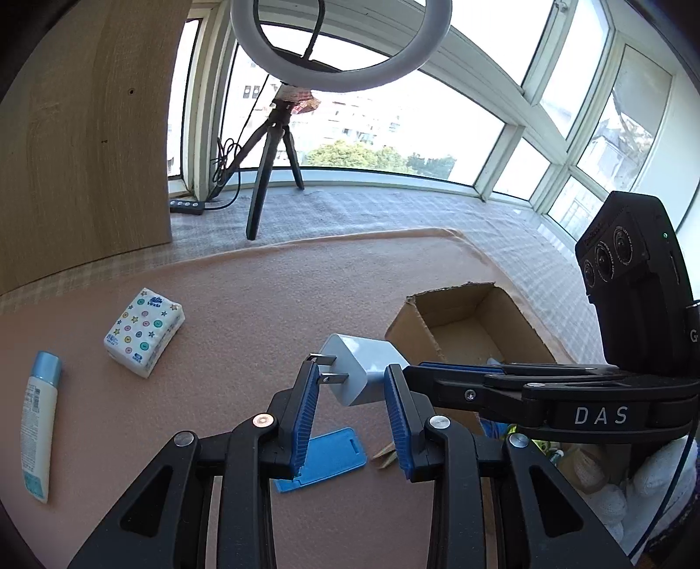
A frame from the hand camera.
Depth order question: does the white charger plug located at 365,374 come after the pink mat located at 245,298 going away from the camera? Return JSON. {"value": false}
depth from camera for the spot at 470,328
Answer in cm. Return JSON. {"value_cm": 33.5}
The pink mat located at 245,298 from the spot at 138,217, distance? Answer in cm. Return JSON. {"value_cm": 18.4}
